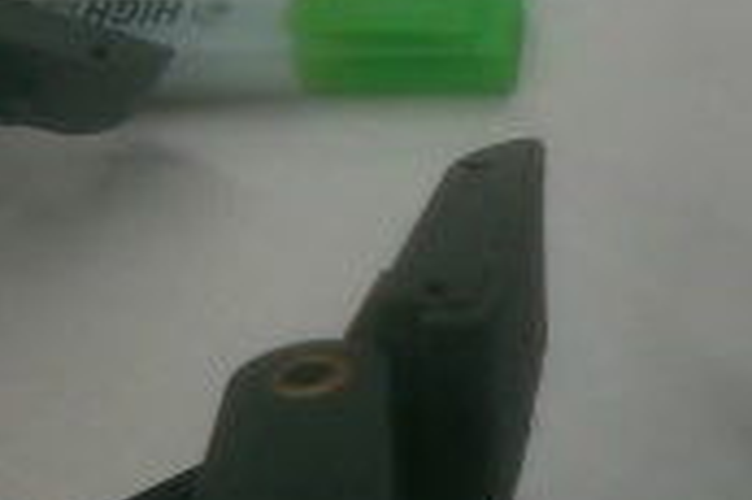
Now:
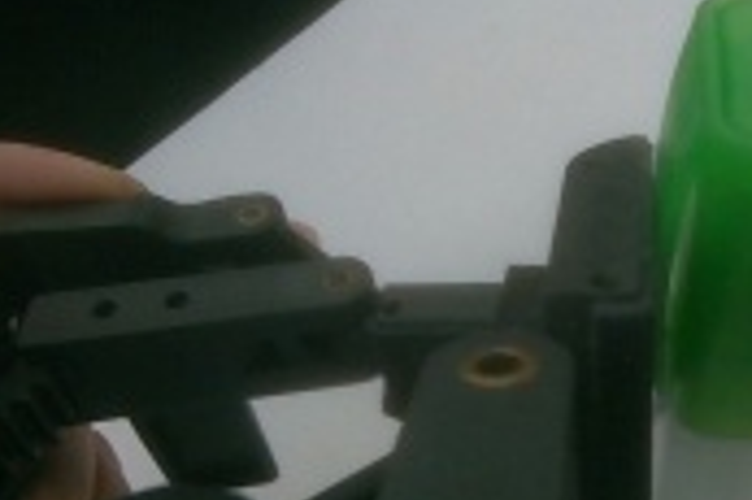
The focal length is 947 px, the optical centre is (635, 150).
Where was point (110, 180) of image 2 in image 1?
moved
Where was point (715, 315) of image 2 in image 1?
moved
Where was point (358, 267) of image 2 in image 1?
moved
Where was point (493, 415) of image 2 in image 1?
on the gripper
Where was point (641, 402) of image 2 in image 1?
on the gripper
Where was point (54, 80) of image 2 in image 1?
out of view
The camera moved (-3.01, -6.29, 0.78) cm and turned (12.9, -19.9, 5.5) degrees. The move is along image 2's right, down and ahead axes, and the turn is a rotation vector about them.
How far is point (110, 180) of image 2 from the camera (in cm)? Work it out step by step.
Same point in image 1: it moved, so can't triangulate
Estimated depth ≈ 15.8 cm
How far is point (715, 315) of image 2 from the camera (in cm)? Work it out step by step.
Same point in image 1: it moved, so can't triangulate
Estimated depth ≈ 8.8 cm
